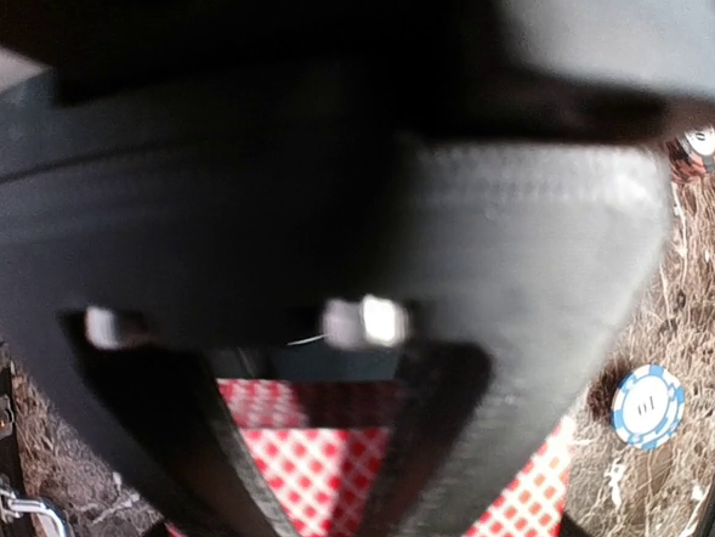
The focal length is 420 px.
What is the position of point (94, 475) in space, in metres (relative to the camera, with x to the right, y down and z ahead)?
(-0.154, 0.120, 0.188)

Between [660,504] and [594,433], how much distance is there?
0.080 metres

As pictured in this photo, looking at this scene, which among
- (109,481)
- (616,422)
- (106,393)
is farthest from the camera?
(109,481)

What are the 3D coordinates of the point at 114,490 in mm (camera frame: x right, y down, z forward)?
(-139, 127, 187)

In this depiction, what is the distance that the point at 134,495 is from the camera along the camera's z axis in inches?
7.37

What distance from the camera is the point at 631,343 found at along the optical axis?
17.8 cm

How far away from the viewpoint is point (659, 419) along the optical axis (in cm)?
15.8

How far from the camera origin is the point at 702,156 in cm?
15.3

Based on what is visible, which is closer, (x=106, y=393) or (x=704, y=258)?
(x=106, y=393)

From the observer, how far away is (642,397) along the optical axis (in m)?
0.159

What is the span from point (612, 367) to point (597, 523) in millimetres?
91

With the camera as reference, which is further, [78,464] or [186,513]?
[78,464]

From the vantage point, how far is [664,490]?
0.171 m

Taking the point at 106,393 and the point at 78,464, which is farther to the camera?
the point at 78,464

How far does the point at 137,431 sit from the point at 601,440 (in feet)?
0.705

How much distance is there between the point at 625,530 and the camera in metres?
0.171

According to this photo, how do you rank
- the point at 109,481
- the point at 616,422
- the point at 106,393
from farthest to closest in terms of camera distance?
the point at 109,481, the point at 616,422, the point at 106,393

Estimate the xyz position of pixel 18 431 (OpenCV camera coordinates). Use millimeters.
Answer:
(-219, 105, 192)

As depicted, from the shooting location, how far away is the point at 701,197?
0.178 m

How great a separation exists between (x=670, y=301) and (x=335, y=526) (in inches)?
8.29

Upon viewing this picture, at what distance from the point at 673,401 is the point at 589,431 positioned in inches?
1.86

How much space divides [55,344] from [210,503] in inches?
1.05

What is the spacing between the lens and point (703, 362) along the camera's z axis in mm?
174
